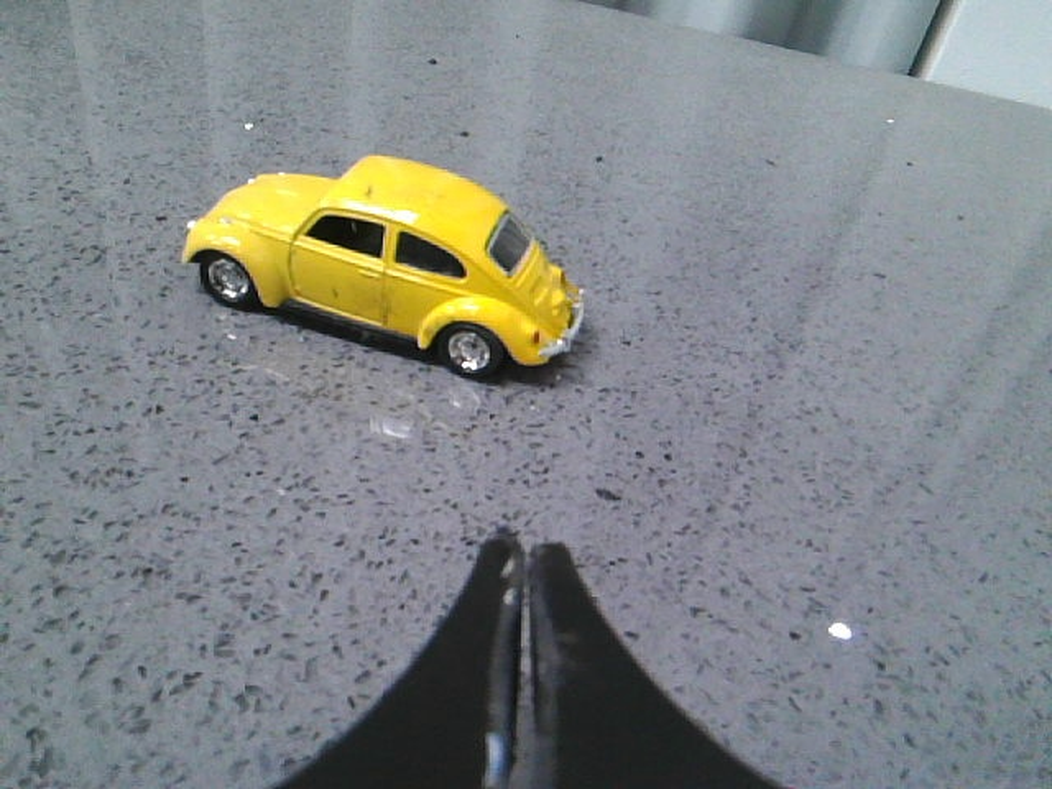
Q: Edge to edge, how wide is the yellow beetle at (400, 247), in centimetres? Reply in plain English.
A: Measured across, the yellow beetle at (400, 247) comes to 4.7 cm.
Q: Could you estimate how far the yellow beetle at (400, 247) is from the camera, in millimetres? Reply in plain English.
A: The camera is separated from the yellow beetle at (400, 247) by 206 mm.
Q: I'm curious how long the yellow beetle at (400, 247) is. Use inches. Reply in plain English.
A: The longest visible dimension of the yellow beetle at (400, 247) is 4.1 in.
